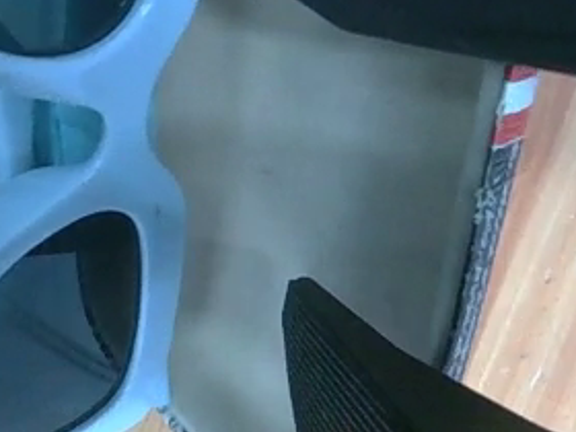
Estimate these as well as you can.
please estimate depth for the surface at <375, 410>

95 mm

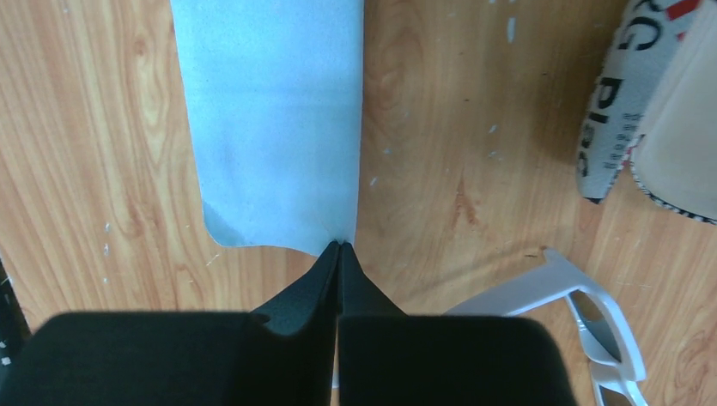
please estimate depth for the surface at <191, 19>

126 mm

